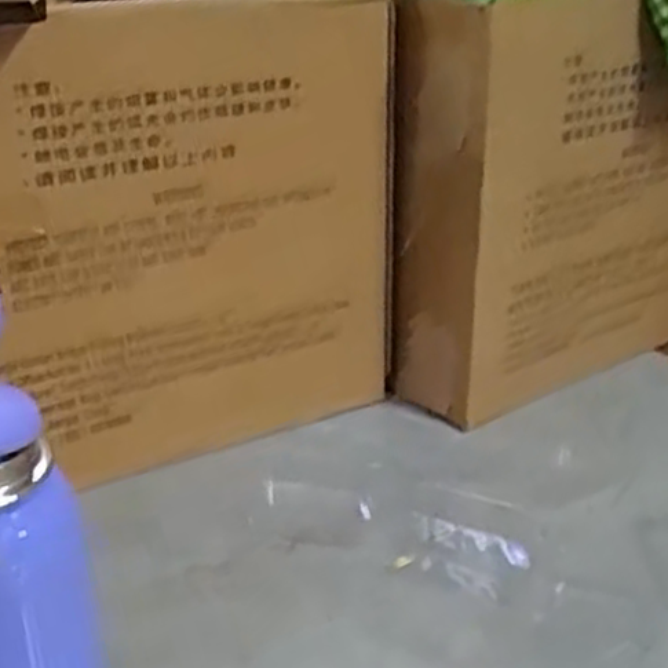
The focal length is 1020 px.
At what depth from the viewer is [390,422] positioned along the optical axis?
67.5 cm

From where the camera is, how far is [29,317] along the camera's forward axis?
0.55 meters

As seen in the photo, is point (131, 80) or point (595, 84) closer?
point (131, 80)

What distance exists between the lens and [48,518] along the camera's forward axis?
39.3 cm

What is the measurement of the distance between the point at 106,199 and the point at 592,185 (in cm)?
31.5

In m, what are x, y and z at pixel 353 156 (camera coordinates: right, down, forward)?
(0.012, -0.108, 0.616)

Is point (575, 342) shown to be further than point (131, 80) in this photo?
Yes

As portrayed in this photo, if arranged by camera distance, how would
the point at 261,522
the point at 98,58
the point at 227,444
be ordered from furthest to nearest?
the point at 227,444 → the point at 261,522 → the point at 98,58

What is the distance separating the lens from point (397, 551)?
550 mm

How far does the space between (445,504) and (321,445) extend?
0.10m

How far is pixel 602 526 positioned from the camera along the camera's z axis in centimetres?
57.6

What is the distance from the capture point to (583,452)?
2.111 ft

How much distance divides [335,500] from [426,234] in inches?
6.99

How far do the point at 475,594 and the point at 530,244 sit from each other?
0.23m

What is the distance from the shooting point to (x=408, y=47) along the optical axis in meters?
0.60

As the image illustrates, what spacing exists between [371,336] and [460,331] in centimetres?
6.4

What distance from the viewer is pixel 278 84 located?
1.878 feet

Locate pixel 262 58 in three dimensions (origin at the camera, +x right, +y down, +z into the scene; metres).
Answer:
(-0.040, -0.153, 0.561)

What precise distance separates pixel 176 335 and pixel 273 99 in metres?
0.15

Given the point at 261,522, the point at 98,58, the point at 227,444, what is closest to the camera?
the point at 98,58

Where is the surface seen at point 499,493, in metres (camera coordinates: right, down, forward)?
(0.096, 0.093, 0.599)

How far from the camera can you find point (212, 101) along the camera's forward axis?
1.830 ft

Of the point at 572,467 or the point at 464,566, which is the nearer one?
the point at 464,566
